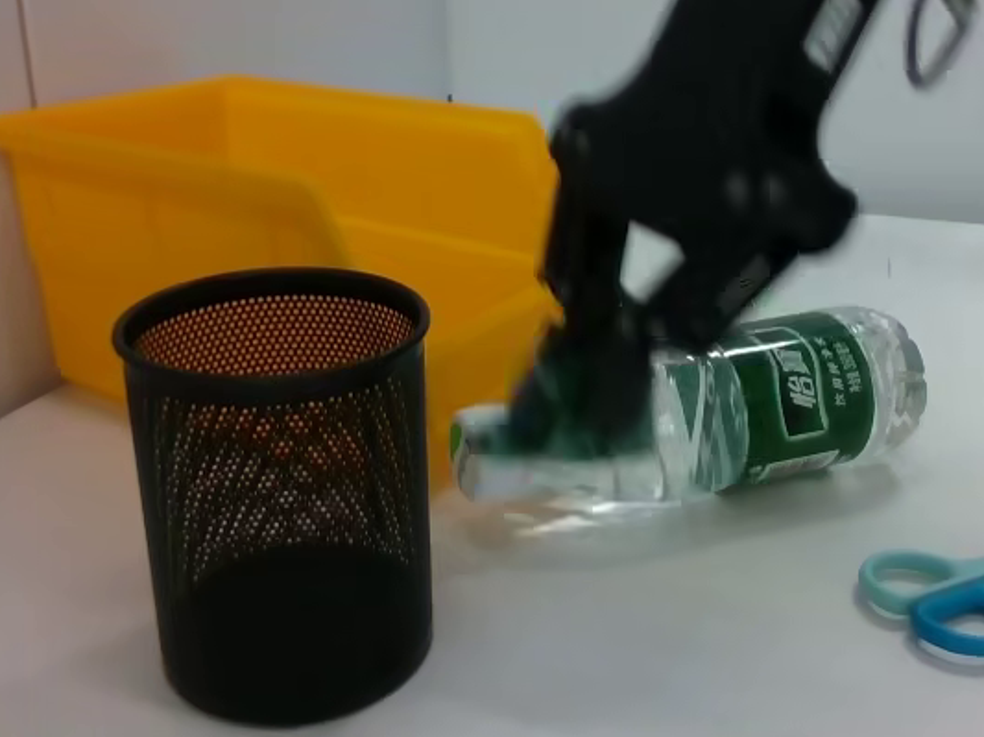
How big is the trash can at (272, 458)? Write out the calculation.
Actual size ≈ 13.1 cm
Edges: (270, 270), (276, 724)
Apparent size = √((276 − 270)² + (724 − 270)²) = 454 px
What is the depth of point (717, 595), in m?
0.365
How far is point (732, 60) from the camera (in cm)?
25.7
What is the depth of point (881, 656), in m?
0.337
